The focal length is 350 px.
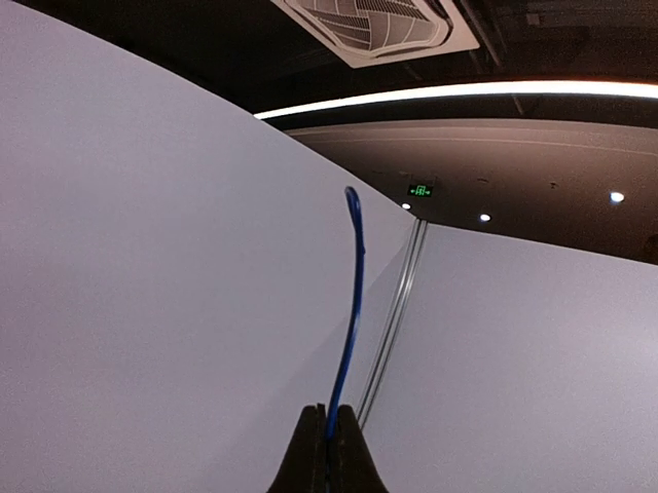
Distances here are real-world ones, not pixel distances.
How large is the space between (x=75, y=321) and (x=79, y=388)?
0.360ft

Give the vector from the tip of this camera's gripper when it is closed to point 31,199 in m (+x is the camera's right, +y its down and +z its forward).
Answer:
(-0.373, -0.105, 0.240)

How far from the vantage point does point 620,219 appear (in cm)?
262.7

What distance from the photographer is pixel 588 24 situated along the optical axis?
1342 mm

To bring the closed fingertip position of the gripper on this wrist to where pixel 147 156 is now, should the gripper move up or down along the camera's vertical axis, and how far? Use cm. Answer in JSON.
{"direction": "up", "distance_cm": 17.1}

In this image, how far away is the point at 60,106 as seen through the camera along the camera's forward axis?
33.5cm

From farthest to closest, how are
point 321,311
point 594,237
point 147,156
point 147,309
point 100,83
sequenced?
point 594,237 > point 321,311 > point 147,309 > point 147,156 > point 100,83

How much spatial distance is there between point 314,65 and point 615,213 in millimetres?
3215

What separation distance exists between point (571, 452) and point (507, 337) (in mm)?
328

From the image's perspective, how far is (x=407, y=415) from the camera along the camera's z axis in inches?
33.36

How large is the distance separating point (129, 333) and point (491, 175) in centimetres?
325.4

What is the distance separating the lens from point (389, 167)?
3.79 metres

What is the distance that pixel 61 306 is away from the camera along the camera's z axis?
381mm

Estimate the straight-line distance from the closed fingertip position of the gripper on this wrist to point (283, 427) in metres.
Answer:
0.74

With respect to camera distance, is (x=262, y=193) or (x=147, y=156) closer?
(x=147, y=156)

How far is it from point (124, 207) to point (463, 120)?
2570mm

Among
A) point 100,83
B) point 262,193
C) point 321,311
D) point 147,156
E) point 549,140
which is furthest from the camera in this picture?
point 549,140

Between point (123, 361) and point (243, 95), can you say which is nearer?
point (123, 361)

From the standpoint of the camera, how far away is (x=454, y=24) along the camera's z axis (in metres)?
1.47

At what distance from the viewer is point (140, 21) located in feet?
8.43

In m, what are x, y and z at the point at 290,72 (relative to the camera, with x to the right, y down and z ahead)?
(-0.349, -1.674, 3.177)

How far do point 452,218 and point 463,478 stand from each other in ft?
13.96

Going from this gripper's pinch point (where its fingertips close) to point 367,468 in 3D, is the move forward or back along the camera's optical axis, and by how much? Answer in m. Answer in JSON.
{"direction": "back", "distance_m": 0.031}

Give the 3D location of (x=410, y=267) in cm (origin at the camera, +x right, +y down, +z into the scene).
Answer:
(23.6, 7.1, 95.2)

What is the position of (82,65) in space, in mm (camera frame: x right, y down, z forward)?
(-316, -230, 340)

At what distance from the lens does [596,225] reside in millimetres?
3007

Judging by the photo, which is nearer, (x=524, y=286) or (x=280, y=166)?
(x=280, y=166)
